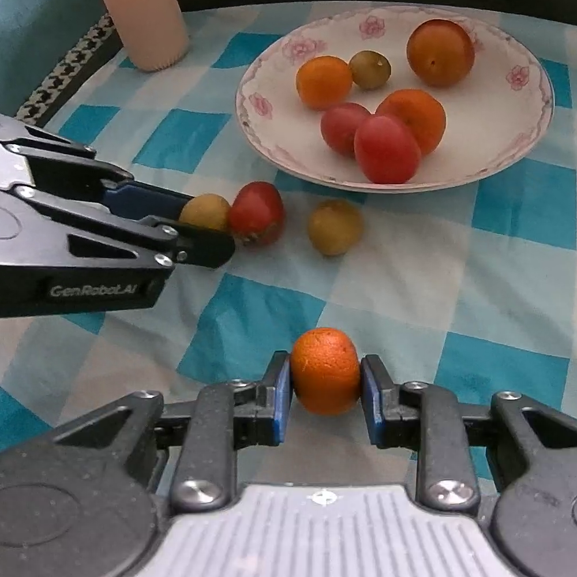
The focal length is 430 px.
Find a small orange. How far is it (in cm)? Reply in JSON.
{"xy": [322, 359], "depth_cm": 13.3}
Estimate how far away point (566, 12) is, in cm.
26.0
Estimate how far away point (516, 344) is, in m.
0.166
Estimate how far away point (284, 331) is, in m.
0.189
